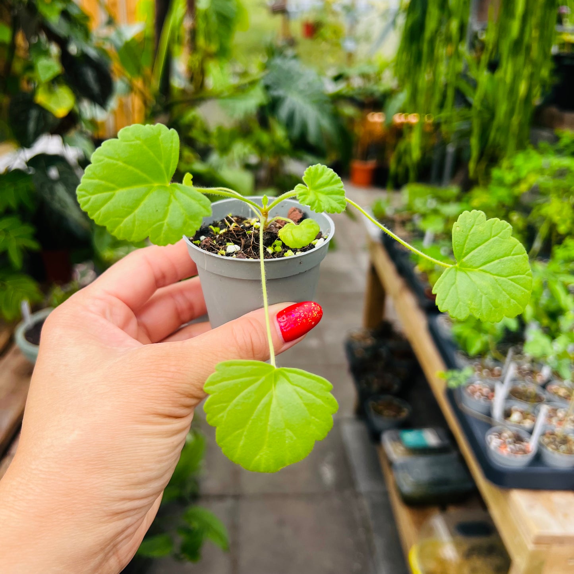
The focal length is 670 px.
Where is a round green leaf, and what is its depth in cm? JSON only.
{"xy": [141, 187], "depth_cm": 23.5}
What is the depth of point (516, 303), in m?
0.242
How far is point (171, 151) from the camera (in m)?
0.236
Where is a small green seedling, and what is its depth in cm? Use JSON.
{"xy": [263, 389], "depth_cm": 23.0}
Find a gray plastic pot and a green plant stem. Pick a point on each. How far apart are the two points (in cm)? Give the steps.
Gray plastic pot: pixel (246, 273), depth ~ 26.0 cm
Green plant stem: pixel (264, 294), depth ~ 24.2 cm
Difference across the image ~ 1.1 cm
Depth difference = 26.0 - 24.2 = 1.8 cm
Straight-line distance = sqrt(difference across the image**2 + depth difference**2) = sqrt(1.1**2 + 1.8**2) = 2.1 cm
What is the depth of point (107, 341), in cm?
29.6
